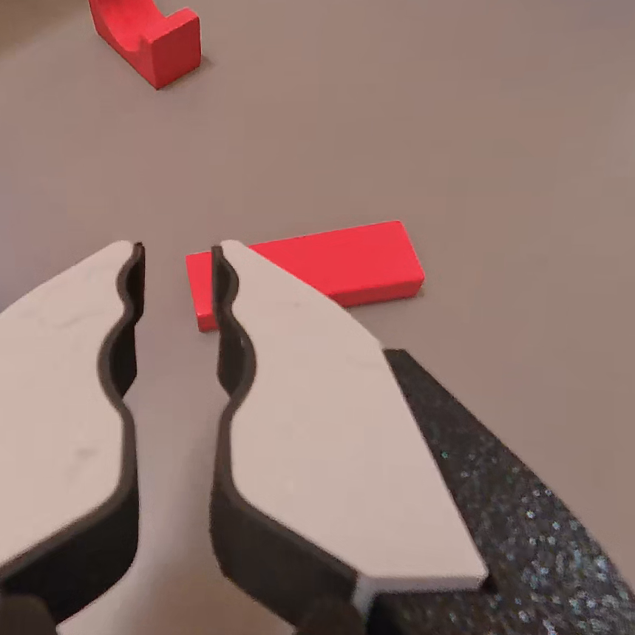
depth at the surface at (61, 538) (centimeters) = 6.2
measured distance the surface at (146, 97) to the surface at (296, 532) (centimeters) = 27.8
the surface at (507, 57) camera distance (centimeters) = 33.4
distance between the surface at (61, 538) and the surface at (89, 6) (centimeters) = 31.9
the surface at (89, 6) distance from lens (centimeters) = 29.6
